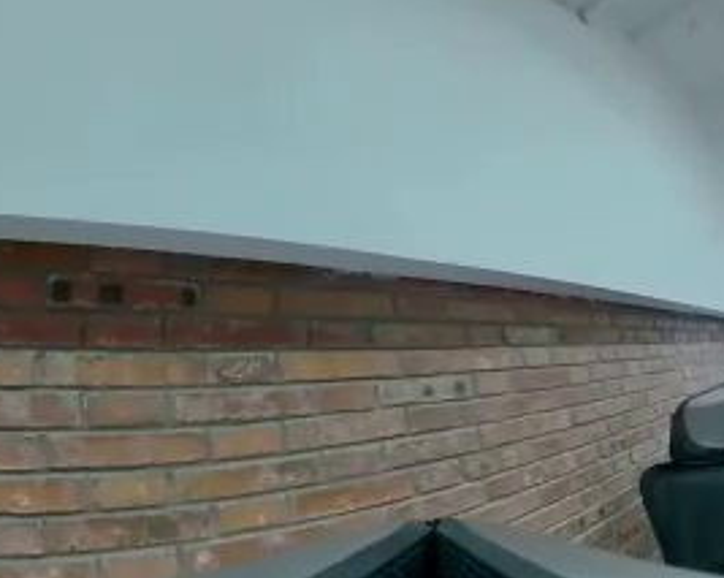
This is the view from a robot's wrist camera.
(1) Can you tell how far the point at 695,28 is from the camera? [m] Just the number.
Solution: 1.838
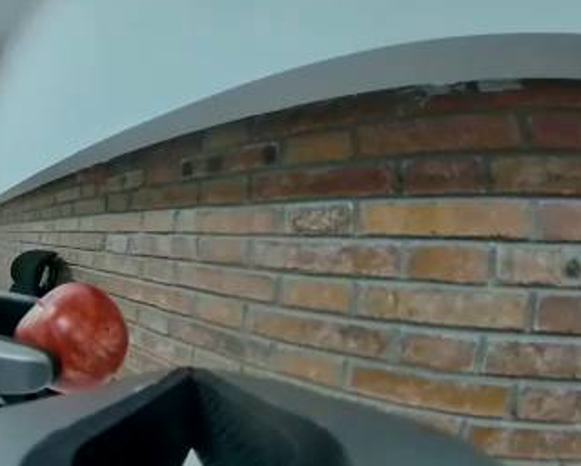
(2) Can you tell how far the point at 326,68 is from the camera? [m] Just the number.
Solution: 0.310
